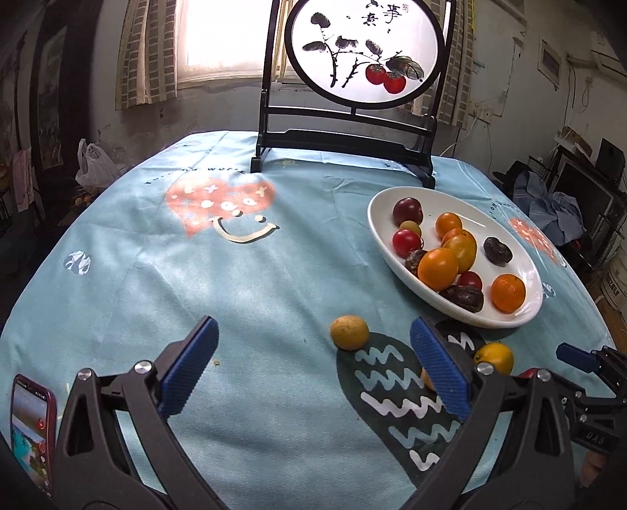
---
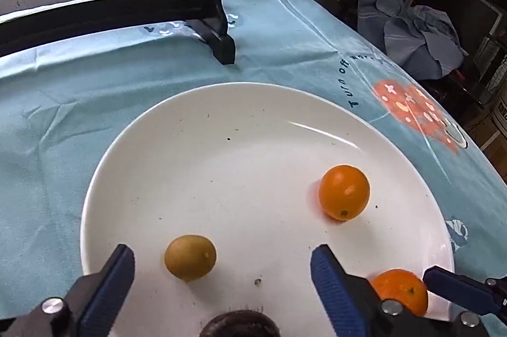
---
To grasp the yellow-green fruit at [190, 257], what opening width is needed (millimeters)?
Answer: approx. 28 mm
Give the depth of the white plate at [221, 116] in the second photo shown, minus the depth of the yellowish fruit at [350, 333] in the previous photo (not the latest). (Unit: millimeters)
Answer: 75 mm
